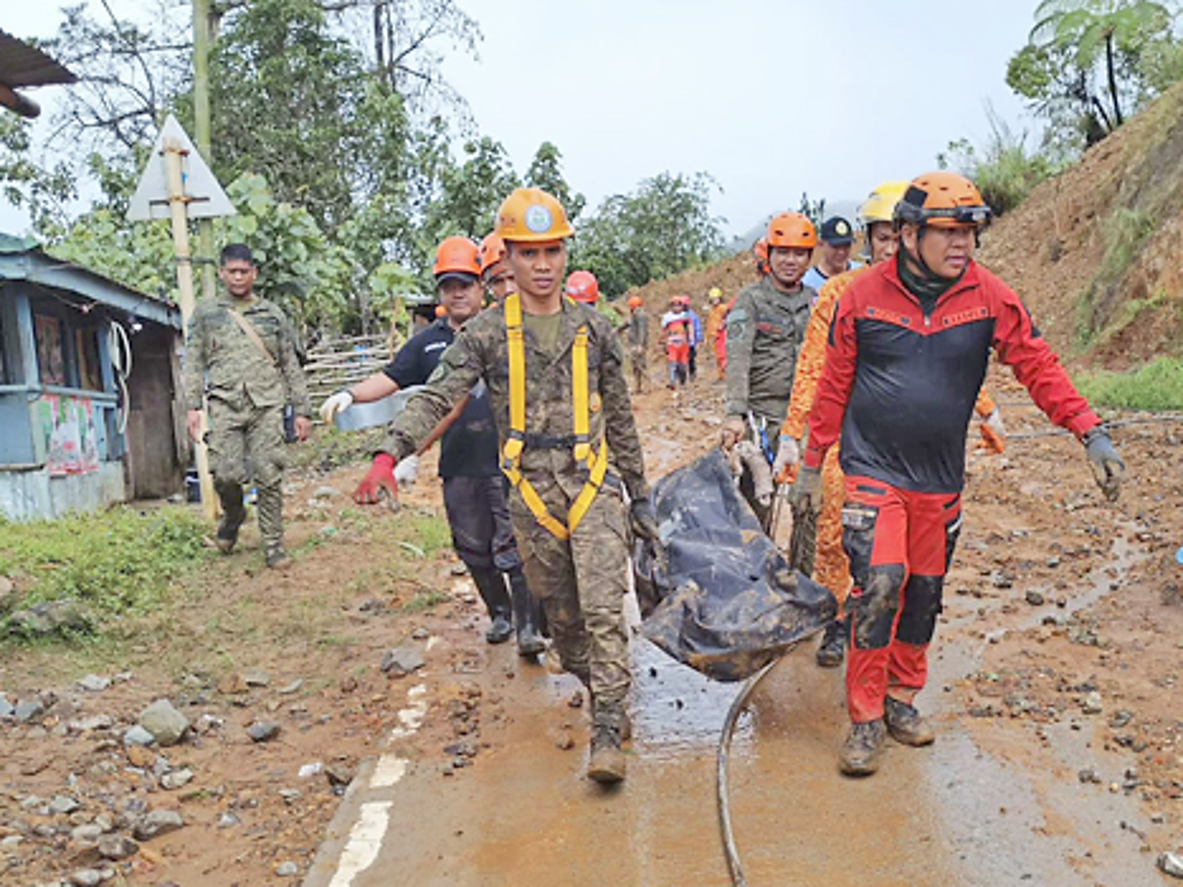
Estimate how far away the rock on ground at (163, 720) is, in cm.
526.2
